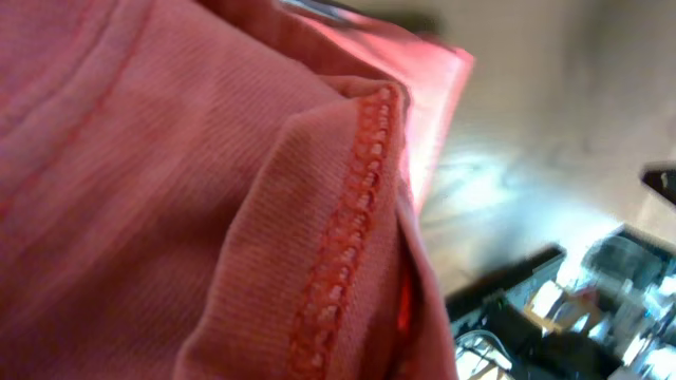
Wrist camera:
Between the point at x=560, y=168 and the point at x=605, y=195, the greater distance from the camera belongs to the point at x=605, y=195.
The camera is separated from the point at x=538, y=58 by 33.6 cm.
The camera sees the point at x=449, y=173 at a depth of 34.1 cm.
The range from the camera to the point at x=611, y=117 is 48.1 cm.
